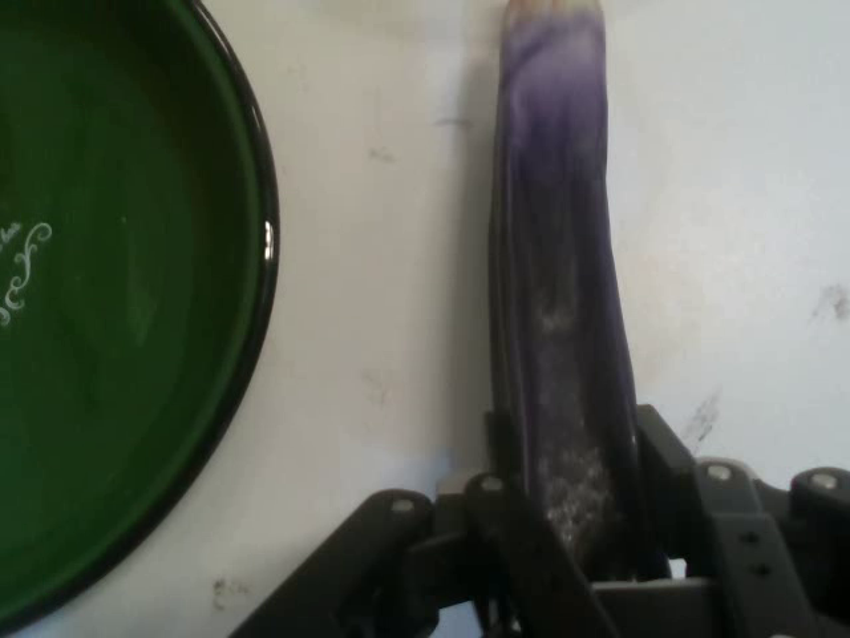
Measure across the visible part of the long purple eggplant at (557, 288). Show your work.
Physical span ~ 2.9 cm
Opposite edges: (492, 294), (616, 283)
Apparent span = sqrt((616 - 492)**2 + (294 - 283)**2) = 124 px
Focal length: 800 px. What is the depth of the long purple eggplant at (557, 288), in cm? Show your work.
Distance from the camera = focal length * physical span / apparent span = 800 * 2.9 / 124 = 18.7 cm
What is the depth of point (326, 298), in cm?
24.2
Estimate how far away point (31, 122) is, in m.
0.24
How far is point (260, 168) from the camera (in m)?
0.21
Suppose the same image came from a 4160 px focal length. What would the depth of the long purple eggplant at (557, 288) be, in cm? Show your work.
Distance from the camera = focal length * physical span / apparent span = 4160 * 2.9 / 124 = 97.3 cm
